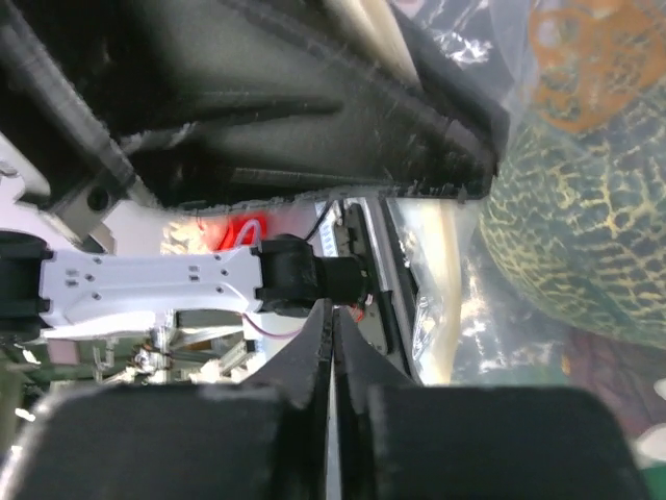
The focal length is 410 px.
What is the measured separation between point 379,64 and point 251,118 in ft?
0.10

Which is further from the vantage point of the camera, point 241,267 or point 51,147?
point 241,267

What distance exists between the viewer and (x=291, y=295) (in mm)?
423

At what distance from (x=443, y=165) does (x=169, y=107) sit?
63mm

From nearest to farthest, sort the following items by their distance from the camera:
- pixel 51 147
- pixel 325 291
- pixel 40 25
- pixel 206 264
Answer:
pixel 40 25 < pixel 51 147 < pixel 206 264 < pixel 325 291

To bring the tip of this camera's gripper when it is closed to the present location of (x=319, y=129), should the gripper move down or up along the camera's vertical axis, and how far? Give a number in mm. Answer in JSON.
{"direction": "up", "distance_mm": 46}

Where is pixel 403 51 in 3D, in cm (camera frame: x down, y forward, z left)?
(-3.8, 7.6, -1.2)

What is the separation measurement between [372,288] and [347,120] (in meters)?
0.42

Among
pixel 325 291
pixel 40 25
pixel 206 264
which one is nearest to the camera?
pixel 40 25

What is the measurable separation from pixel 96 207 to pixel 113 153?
0.071 feet

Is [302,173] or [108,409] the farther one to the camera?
[302,173]

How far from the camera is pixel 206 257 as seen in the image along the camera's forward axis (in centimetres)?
40.6

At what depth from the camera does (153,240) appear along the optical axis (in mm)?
1089

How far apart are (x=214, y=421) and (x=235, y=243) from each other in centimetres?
81.2

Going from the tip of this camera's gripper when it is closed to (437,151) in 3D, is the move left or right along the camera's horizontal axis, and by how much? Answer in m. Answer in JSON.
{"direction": "right", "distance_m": 0.022}

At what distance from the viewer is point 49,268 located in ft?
1.17

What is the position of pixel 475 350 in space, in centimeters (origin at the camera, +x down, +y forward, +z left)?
(8.7, 36.9, -12.5)

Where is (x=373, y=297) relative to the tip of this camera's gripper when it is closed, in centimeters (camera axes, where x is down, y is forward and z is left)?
(3.3, 34.7, -4.5)

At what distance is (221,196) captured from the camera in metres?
0.11

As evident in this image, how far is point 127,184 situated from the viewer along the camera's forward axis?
10.4cm

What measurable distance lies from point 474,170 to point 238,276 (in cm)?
35.3

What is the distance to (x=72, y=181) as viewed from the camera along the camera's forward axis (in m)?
0.10

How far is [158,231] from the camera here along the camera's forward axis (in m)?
1.10

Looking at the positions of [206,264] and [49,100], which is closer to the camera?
[49,100]

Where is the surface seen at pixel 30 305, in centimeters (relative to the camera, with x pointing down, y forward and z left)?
(4.4, 34.6, 26.3)

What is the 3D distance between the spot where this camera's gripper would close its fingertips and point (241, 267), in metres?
0.28

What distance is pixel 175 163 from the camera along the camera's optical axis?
0.333ft
